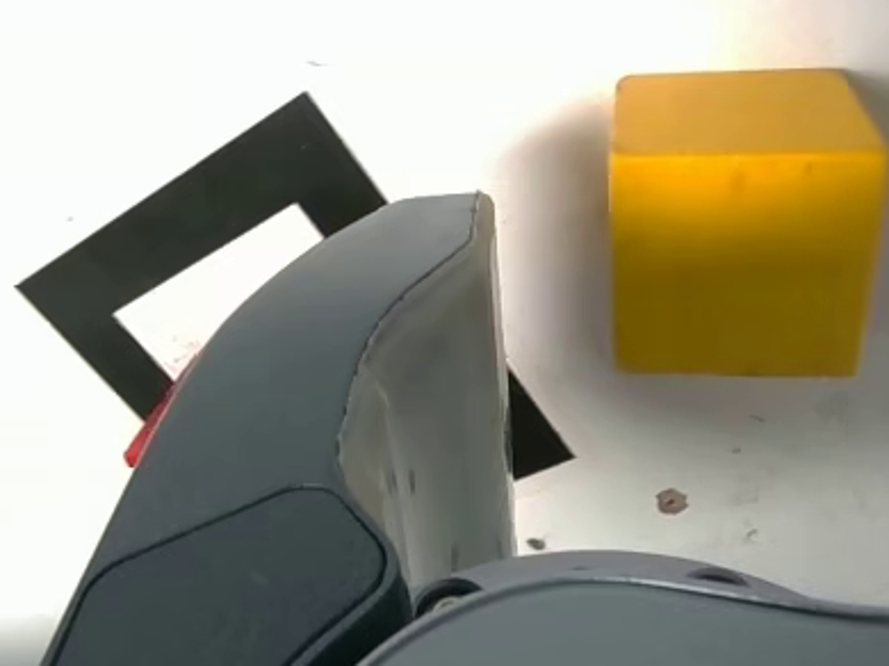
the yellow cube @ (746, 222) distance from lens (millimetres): 134
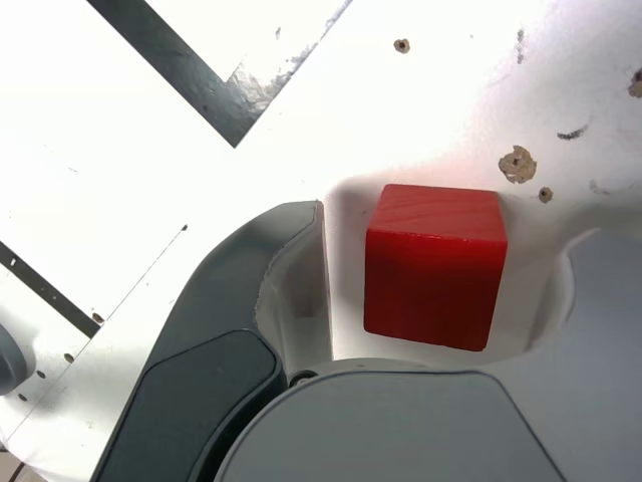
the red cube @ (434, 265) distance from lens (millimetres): 115
